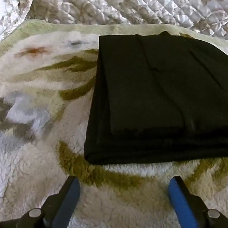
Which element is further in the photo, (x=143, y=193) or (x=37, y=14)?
(x=37, y=14)

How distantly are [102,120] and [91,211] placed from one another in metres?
0.07

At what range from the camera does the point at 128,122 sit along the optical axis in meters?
0.11

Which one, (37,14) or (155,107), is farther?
(37,14)

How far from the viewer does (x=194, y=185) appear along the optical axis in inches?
4.32

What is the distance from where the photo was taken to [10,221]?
0.07m

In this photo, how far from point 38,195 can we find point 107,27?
37.6 centimetres

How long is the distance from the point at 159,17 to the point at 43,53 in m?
0.31

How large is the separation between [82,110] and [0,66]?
178mm

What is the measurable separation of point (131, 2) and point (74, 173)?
422 mm

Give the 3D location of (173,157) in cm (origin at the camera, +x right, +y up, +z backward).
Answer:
(4.5, -3.2, -12.0)

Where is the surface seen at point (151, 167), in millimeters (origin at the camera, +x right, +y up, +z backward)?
(29, -40, -124)

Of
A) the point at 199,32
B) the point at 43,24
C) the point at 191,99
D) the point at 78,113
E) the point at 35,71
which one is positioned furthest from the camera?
the point at 199,32

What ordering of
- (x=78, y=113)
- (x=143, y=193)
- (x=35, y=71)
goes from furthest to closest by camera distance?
(x=35, y=71), (x=78, y=113), (x=143, y=193)

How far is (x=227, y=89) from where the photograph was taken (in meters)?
0.14

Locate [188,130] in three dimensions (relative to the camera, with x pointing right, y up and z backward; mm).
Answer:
(51, -11, -108)

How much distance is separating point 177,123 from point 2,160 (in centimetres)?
14.2

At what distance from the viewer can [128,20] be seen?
1.324 ft

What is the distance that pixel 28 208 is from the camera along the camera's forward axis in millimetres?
97

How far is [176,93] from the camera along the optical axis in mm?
136

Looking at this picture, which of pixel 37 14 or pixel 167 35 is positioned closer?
pixel 167 35

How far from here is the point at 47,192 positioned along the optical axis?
108mm

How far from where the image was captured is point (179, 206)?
0.270ft
